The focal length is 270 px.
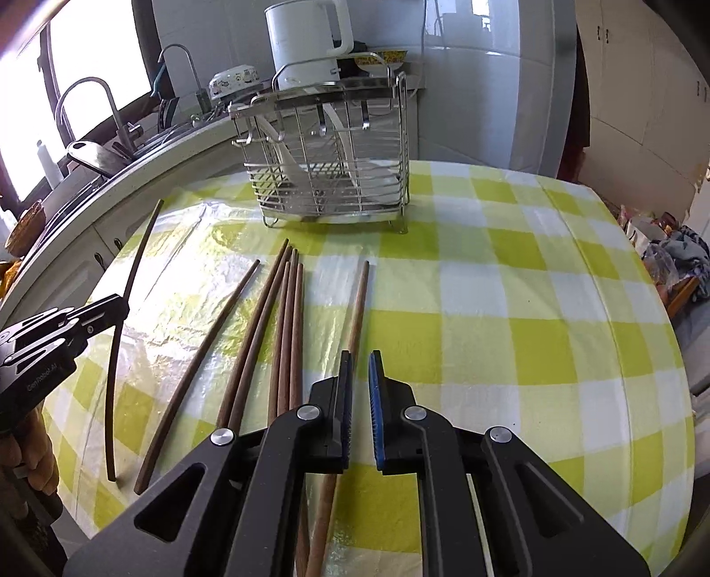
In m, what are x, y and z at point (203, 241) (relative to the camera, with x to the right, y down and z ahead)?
(-0.198, -0.067, 0.310)

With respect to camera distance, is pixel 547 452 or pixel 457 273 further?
pixel 457 273

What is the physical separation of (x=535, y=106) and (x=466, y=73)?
18.5 centimetres

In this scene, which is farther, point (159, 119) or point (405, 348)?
point (159, 119)

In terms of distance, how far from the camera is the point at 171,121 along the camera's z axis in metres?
0.637

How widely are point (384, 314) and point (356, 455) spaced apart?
107mm

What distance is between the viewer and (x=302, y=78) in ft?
1.540

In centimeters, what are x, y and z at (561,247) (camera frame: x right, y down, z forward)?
(22.7, -5.1, 23.8)

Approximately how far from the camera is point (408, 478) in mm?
136

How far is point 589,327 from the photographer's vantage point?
0.176 meters

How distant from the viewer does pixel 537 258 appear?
232 mm

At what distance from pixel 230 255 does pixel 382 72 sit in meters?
0.622

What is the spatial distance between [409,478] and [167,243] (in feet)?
1.339

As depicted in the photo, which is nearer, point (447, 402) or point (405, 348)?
point (447, 402)

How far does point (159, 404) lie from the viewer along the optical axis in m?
0.176

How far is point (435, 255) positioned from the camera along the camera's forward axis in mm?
247

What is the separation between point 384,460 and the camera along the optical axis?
0.065 metres
